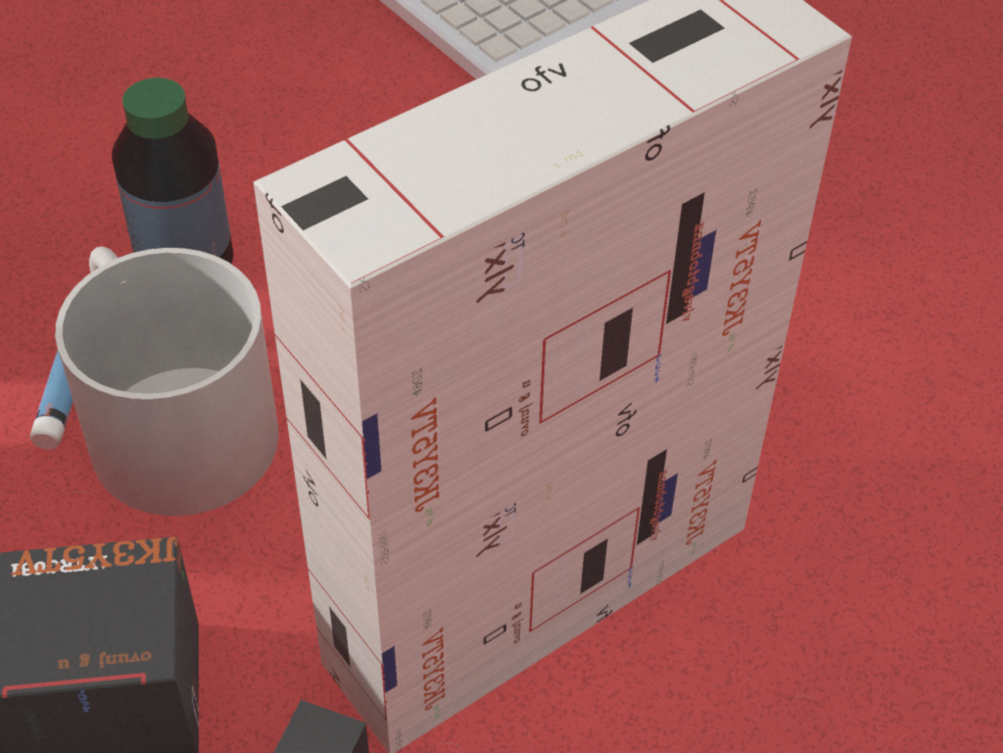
Tell me the distance from the viewpoint to the spot at pixel <947, 416>. Use cm. No need to be exact. Tell me briefly. Answer: 81 cm.
So how far away from us is the spot at pixel <109, 500> in this picture (cm)? No need to be exact. Tell me briefly. Answer: 77 cm, roughly.
What's the range from the camera to the box at <541, 338> (cm)? No need to be exact. Tell me briefly. Answer: Around 55 cm.
Say whether the bottle at <169, 174> is located less than 50 cm from the camera that shot this. Answer: no
how much deeper in the frame is the spot at pixel <123, 262> than the spot at pixel <310, 532>
Use cm. No need to be exact. Tell me briefly. Answer: 12 cm.
Depth of the mug at <167, 348> from the viewer (cm)? No need to be exact. Answer in a sentence. Answer: It's 80 cm away.
If you measured straight from the mug at <167, 348> to the bottle at <169, 174> with a ruler, what would you get (cm)? No need to be exact. Tell me briefly. Answer: Somewhere around 9 cm.
